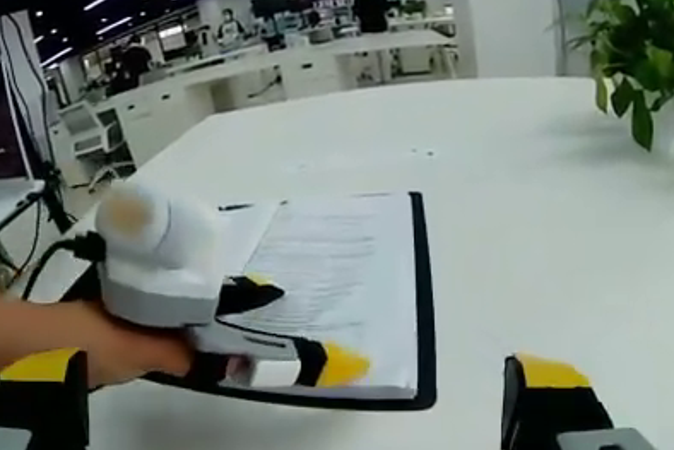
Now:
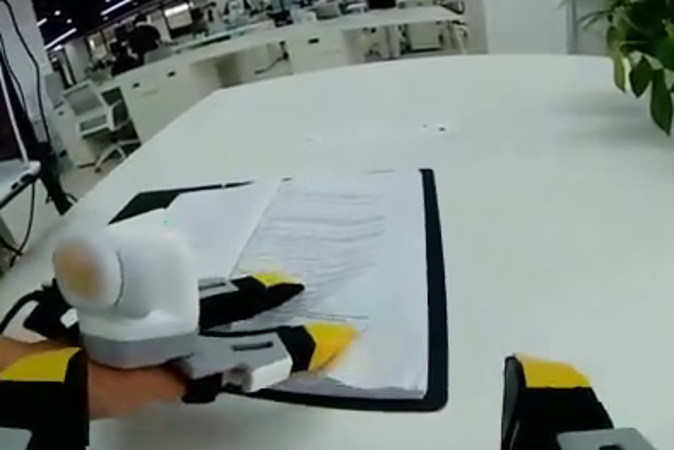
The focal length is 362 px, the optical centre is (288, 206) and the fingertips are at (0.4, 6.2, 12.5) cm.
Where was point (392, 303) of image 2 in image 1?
[385, 316]
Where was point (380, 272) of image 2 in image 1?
[372, 289]
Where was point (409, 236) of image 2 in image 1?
[399, 255]
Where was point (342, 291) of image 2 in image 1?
[338, 306]
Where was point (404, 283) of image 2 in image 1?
[394, 298]
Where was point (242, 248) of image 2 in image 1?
[244, 266]
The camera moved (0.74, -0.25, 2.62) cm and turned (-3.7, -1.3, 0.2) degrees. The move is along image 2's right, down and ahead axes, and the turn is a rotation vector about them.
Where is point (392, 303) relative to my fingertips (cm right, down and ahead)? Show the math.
Same point in image 1: (385, 316)
Lens distortion: too large to triangulate
Estimated depth ~ 26.7 cm
Right of the camera ~ 8.1 cm
Down from the camera ~ 7.6 cm
Offset = (right, down, depth) - fingertips = (8.1, 7.6, 26.7) - (0.4, 6.2, 12.5) = (7.7, 1.4, 14.2) cm
Between the fingers? no
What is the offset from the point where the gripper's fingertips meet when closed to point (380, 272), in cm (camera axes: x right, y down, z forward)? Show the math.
Same point in image 1: (372, 289)
Lens distortion: small
Without the rotation = (372, 289) rotated by (3.7, 1.3, -0.2) degrees = (380, 265)
Parallax in y = 265 - 272 = -7 px, too small to triangulate
Estimated depth ~ 30.0 cm
Right of the camera ~ 7.9 cm
Down from the camera ~ 5.7 cm
Offset = (right, down, depth) - fingertips = (7.9, 5.7, 30.0) - (0.4, 6.2, 12.5) = (7.5, -0.5, 17.5) cm
Between the fingers? no
